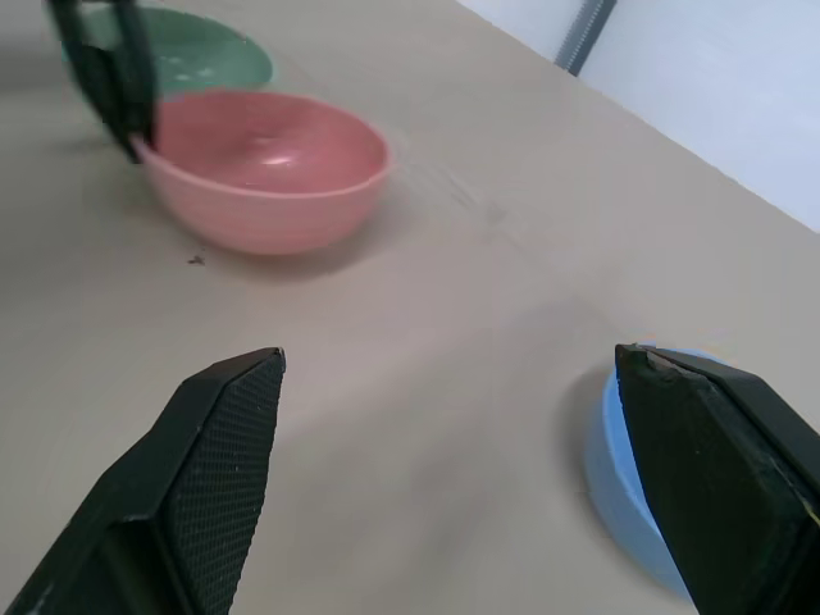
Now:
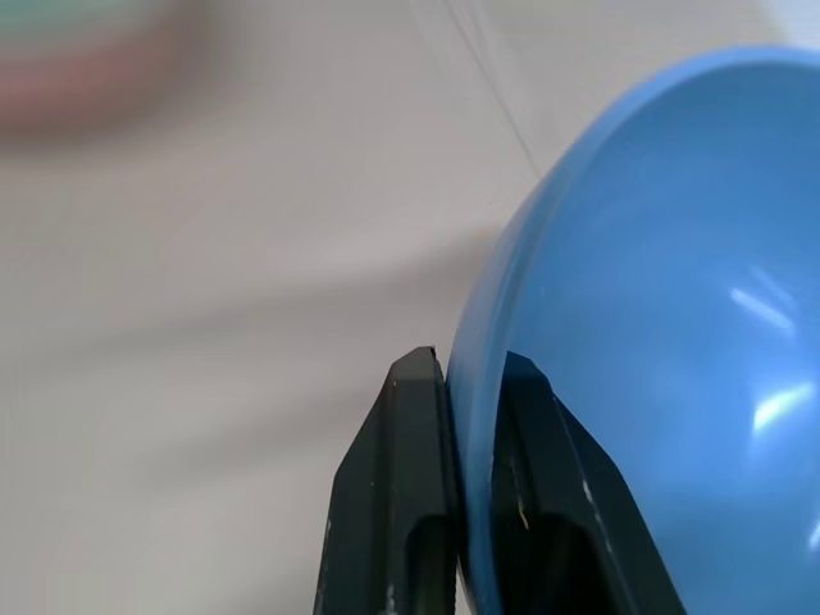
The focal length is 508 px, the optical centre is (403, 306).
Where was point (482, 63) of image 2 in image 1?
[448, 182]
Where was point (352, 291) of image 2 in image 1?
[443, 342]
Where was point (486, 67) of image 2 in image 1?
[451, 183]
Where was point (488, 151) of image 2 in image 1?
[478, 234]
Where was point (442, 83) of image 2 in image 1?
[431, 202]
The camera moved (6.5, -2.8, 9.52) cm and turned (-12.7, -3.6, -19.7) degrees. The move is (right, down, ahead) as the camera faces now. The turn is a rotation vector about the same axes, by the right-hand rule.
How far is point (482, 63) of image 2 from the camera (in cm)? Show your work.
Match in image 1: (448, 182)
Lens distortion: small
Corrected for the turn = (448, 182) rotated by (12.7, 3.6, 19.7) degrees = (548, 85)
Parallax in x = 548 - 482 = 66 px
Pixels from centre = 548 - 403 = 145 px
Depth = (focal length · move right - pixels from centre · move ahead) / parallax = (508 · 6.5 - 145 · 9.52) / 66 = (3302 - 1380.4) / 66 = 1921.6 / 66 = 29.1 cm
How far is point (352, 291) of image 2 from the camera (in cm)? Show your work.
Match in image 1: (443, 342)
Lens distortion: small
Corrected for the turn = (443, 342) rotated by (12.7, 3.6, 19.7) degrees = (480, 248)
Parallax in x = 480 - 352 = 128 px
Pixels from centre = 480 - 403 = 77 px
Depth = (focal length · move right - pixels from centre · move ahead) / parallax = (508 · 6.5 - 77 · 9.52) / 128 = (3302 - 733.04) / 128 = 2568.96 / 128 = 20.1 cm
